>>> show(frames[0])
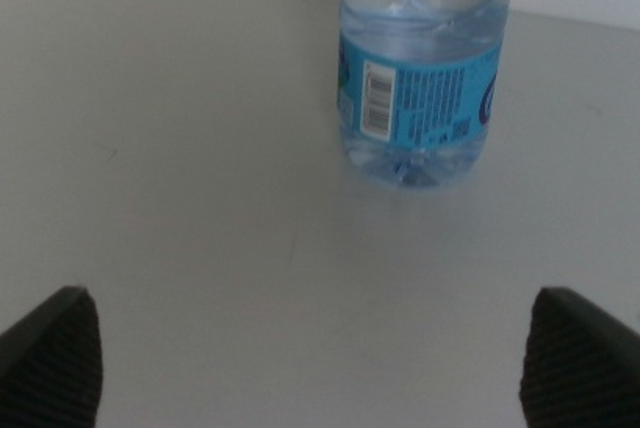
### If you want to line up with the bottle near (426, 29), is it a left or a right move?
Confirmed: right.

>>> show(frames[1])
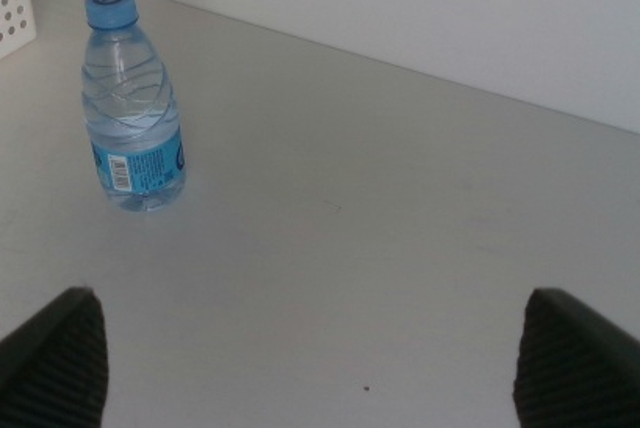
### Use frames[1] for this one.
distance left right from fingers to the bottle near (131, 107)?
Maybe 10.7 cm to the left.

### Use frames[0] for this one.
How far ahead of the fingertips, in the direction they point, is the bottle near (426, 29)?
17.4 cm more.

